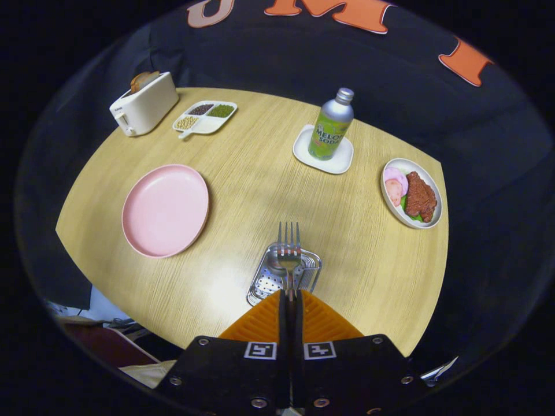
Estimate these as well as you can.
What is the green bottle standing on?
A small white dish
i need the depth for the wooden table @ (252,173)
0.365 metres
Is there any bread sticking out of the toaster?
Yes, it looks like toast
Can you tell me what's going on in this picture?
A gripper with orange fingers holds a fork over a light wooden table set with a plate, a toaster, a bottle and dishes of food.
